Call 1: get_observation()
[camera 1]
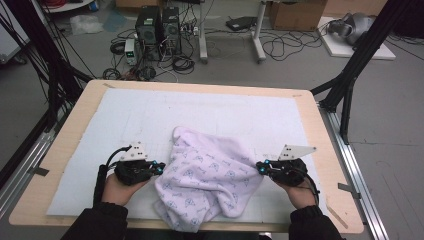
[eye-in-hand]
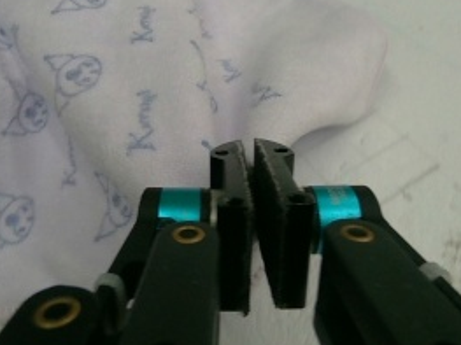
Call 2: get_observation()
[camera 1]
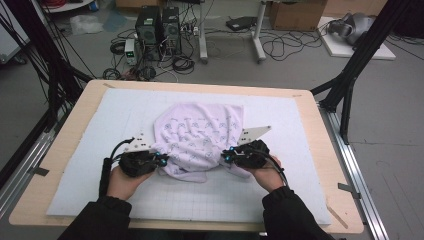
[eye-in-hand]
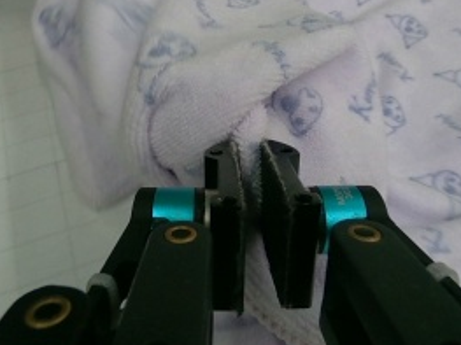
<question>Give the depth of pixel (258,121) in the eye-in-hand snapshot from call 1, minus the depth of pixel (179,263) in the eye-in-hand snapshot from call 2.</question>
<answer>94 millimetres</answer>
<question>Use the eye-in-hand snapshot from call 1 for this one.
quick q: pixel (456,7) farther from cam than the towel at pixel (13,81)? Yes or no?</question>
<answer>Yes</answer>
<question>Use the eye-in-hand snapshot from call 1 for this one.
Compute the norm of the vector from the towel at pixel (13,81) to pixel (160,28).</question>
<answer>Approximately 73 millimetres</answer>
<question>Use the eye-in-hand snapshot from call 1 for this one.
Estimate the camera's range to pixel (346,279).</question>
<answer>Approximately 64 millimetres</answer>
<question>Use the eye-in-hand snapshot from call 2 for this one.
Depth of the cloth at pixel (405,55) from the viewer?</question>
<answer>Approximately 237 millimetres</answer>
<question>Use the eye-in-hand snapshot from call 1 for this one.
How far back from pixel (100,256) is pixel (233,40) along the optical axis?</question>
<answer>Approximately 65 millimetres</answer>
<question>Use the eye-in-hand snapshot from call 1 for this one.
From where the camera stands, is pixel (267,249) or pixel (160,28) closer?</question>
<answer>Pixel (267,249)</answer>
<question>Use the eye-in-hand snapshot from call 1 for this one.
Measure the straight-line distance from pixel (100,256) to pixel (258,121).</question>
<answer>Approximately 81 millimetres</answer>
